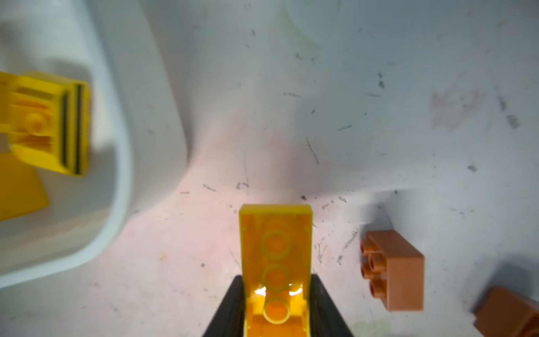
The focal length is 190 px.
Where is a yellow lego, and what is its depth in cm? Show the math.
Location: (272, 289)
Edge pixels: (242, 270), (310, 270)
Size in the image = 310 - 242 = 68 px
True size: about 2.9 cm
Depth = focal length * true size / size in the image = 190 * 2.9 / 68 = 8.1 cm
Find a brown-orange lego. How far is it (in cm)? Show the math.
Location: (394, 267)
Edge pixels: (361, 271), (423, 270)
Size in the image = sqrt((423 - 361)^2 + (271 - 270)^2) = 62 px
True size: about 3.7 cm
Depth = focal length * true size / size in the image = 190 * 3.7 / 62 = 11.3 cm
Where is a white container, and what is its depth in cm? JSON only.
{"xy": [90, 41], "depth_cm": 6.9}
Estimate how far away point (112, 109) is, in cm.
7.2
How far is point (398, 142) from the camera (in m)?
0.123
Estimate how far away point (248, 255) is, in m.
0.078
